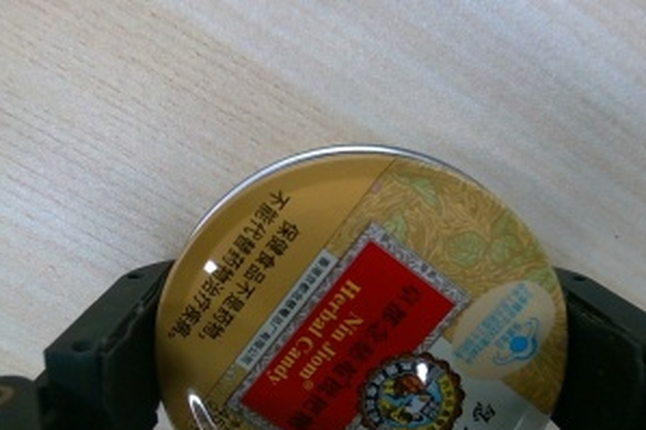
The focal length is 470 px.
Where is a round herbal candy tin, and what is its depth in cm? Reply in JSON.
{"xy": [361, 329], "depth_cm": 6.8}
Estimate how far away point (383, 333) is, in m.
0.068
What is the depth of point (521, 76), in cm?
9.0
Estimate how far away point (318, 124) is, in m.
0.092
